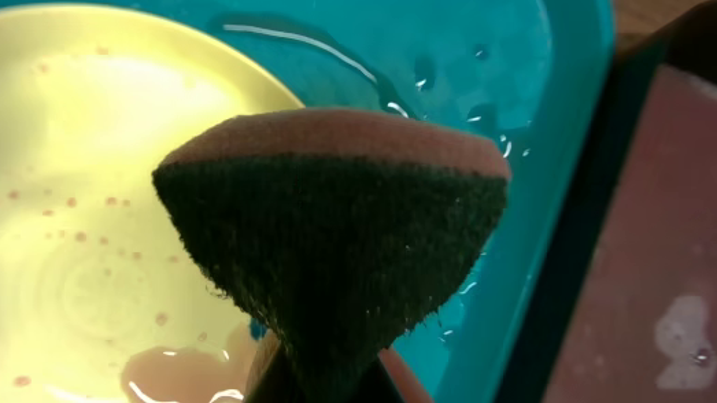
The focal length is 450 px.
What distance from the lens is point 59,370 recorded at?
0.482 feet

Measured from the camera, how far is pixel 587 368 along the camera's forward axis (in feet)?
0.616

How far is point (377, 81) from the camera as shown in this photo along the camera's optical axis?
0.545ft

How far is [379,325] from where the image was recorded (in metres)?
0.068

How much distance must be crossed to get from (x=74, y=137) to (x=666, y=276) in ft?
0.769

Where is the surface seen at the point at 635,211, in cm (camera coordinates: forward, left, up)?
(18.8, -11.1, -0.4)

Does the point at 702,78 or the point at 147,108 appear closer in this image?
the point at 147,108

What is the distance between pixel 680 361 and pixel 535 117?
0.394ft

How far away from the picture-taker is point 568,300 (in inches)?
5.64

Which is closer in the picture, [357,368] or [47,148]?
[357,368]

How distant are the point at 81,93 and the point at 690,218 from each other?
24.0 cm

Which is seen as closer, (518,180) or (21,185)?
(21,185)

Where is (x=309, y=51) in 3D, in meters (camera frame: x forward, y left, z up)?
(0.161, 0.018, 0.055)

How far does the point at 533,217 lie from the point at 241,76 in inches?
4.61

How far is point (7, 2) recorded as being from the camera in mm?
140

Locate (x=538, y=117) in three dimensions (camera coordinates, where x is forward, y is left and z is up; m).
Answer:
(0.176, -0.069, 0.033)

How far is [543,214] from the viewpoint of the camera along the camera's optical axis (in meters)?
0.167

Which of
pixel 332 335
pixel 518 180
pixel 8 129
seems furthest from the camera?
pixel 518 180

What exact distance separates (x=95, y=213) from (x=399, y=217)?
127 millimetres

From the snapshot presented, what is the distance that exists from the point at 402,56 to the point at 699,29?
0.337 feet

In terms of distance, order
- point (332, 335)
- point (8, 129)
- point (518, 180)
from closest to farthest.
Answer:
point (332, 335) → point (8, 129) → point (518, 180)

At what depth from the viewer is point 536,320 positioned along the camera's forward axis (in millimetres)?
154

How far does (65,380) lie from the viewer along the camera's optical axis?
0.483 ft
